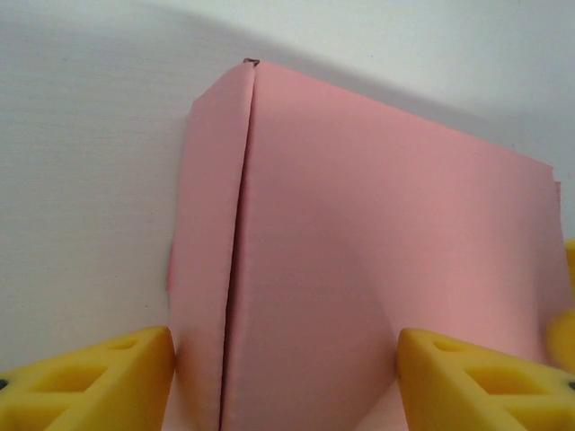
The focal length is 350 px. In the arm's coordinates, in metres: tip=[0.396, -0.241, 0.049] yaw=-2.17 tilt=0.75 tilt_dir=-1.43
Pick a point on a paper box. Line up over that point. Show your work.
Paper box: pixel (360, 234)
Where the gripper would land: (291, 346)
Error right in the image ~ 0.015 m
Error up in the image ~ 0.030 m
Image right, in the arm's axes = (cos(yaw), sin(yaw)) = (cos(-2.17), sin(-2.17)) = (-0.564, -0.826)
Image up, in the arm's axes = (-sin(yaw), cos(yaw)) = (0.826, -0.564)
Move = error right * image right + error up * image up = 0.015 * (-0.564, -0.826) + 0.030 * (0.826, -0.564) = (0.016, -0.029) m
Goal = tip + move = (0.396, -0.241) + (0.016, -0.029) = (0.412, -0.270) m
Length of the move = sqrt(0.016**2 + (-0.029)**2) = 0.033 m
Lined up before the move (within 0.02 m)? 0.033 >= 0.02, so no
